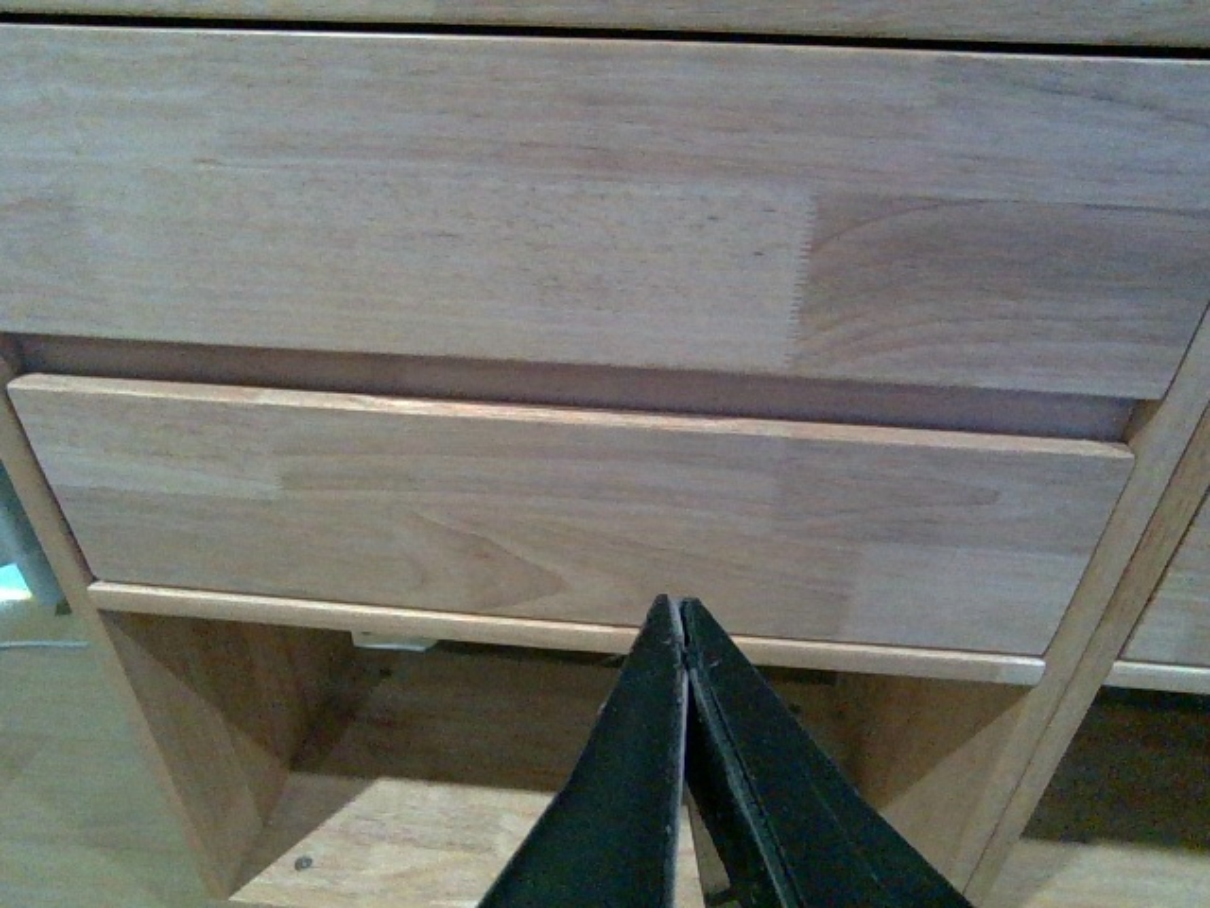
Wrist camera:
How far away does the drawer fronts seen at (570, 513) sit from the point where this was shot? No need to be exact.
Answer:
0.39m
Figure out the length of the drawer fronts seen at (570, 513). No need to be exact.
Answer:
0.55m
